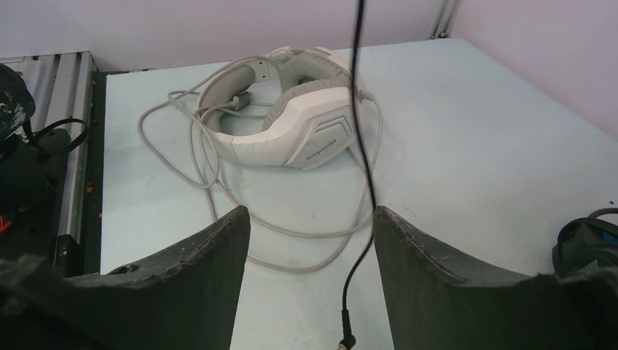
To group a napkin with the all-black headphones located at column 584, row 251, which side of the photo, left or right, should it be placed on?
Answer: Right.
Seen from the reverse side of a transparent slide of this photo, which side of the all-black headphones located at column 584, row 251 is the white headphones located at column 307, row 134 on: left or right?
Answer: Right.
A graduated filter darkens the photo progressively toward its top edge. Which of the white headphones located at column 307, row 134 or the all-black headphones located at column 584, row 251 gets darkened more?
Answer: The white headphones.
